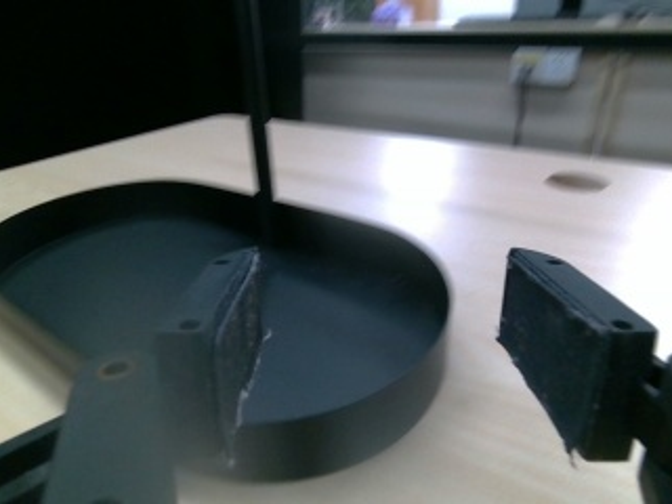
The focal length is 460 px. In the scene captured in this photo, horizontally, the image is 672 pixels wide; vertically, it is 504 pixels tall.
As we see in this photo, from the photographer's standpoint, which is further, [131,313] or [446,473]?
[131,313]

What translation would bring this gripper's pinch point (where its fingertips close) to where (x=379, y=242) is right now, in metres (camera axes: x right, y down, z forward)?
(0.014, -0.012, 0.145)

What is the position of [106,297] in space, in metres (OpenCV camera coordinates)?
(-0.133, 0.026, 0.265)

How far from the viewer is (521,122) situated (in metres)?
1.400

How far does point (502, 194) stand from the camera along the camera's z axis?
0.385 metres

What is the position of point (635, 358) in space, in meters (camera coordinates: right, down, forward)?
(0.044, 0.015, 0.066)

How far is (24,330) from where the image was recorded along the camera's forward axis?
223 mm

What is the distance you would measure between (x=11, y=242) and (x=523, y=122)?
1410mm

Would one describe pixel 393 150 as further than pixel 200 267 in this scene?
Yes

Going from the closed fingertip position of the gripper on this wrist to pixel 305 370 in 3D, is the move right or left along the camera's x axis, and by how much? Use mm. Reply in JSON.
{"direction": "left", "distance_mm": 24}

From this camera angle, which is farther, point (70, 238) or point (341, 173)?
point (341, 173)

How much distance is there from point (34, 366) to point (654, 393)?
0.793 ft

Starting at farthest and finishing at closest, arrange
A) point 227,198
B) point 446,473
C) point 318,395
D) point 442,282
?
point 227,198, point 442,282, point 318,395, point 446,473

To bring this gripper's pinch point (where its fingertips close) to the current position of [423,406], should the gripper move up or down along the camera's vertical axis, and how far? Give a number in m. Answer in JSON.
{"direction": "down", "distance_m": 0.053}

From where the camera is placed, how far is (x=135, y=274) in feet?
0.942

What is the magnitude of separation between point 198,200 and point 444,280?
21.2 centimetres

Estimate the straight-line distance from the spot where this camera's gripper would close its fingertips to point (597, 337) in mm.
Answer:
54

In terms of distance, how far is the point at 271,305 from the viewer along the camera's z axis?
250mm

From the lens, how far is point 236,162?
19.93 inches

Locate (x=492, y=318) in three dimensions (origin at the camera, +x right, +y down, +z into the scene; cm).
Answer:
(8.1, 3.4, 23.5)

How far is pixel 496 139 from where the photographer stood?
4.808 ft

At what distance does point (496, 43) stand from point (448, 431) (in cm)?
139.5

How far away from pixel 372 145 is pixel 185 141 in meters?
0.244

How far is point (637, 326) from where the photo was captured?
66 millimetres

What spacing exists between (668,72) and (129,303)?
4.615ft

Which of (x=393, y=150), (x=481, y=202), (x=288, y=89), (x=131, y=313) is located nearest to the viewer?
(x=131, y=313)

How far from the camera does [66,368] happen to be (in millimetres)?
204
